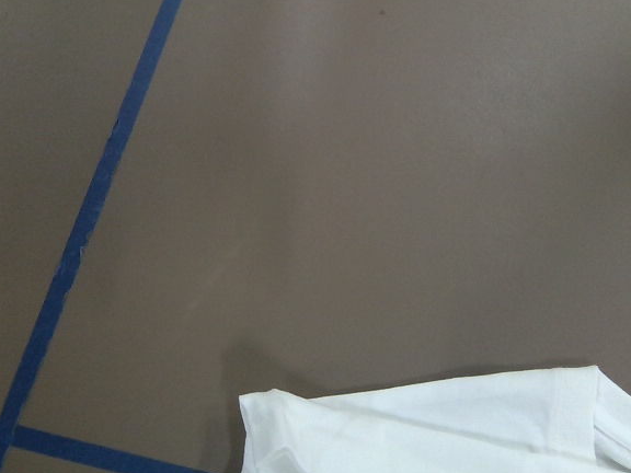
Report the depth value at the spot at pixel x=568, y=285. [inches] 11.7 inches
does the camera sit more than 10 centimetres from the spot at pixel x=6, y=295 yep
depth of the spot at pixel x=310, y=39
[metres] 0.301 metres
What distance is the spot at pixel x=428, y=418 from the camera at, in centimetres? 26.4 centimetres
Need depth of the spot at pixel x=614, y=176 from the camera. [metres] 0.317 metres
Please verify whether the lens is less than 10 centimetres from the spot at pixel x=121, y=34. nope
